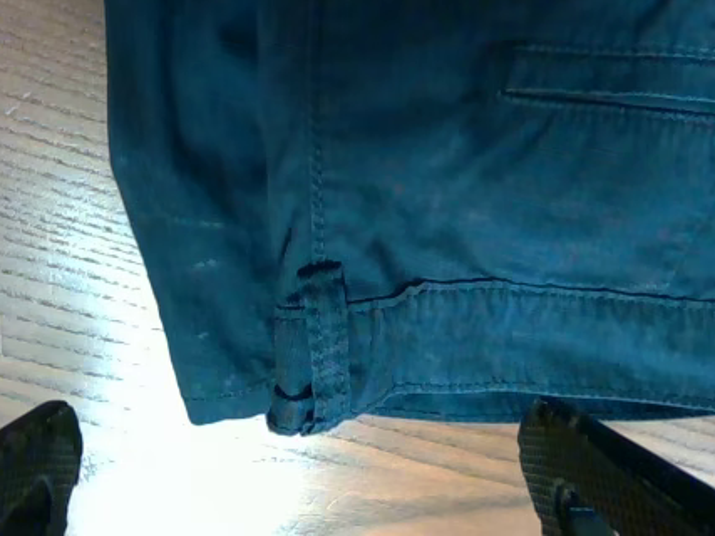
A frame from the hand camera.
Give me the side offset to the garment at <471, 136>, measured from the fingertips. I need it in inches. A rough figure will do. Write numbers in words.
Right: two inches.
